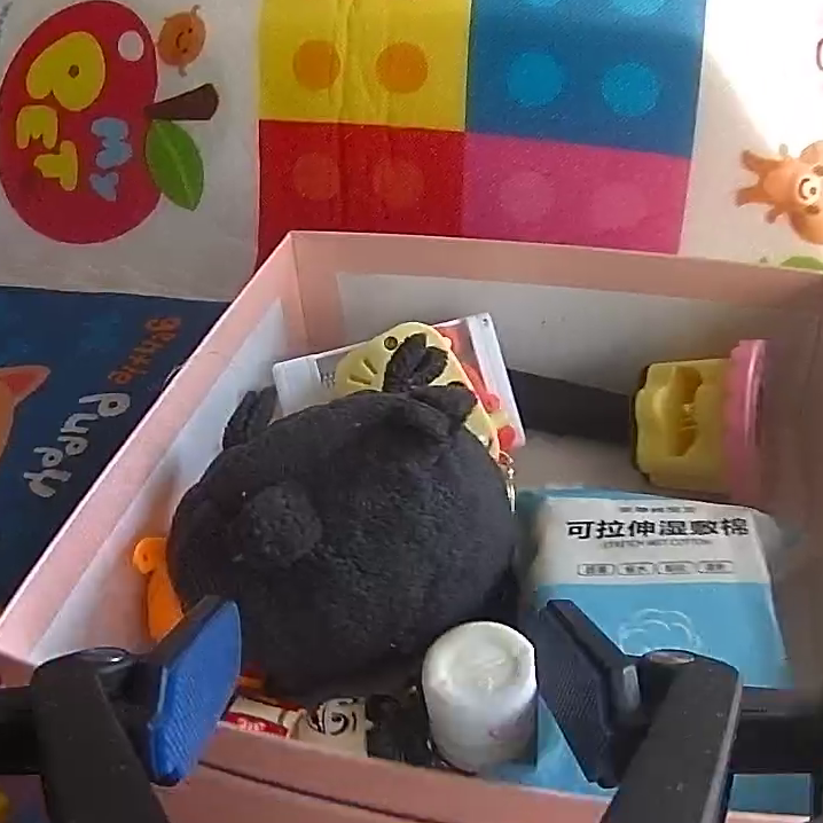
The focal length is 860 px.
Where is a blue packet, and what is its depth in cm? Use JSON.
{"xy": [661, 572], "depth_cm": 19.6}
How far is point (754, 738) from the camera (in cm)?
8.4
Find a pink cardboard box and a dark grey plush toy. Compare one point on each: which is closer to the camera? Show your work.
Pink cardboard box: pixel (573, 314), depth: about 29.2 cm
Dark grey plush toy: pixel (357, 520), depth: about 19.1 cm
Depths: 19.1 < 29.2
Answer: dark grey plush toy
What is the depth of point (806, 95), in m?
0.31
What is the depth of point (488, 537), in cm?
20.1
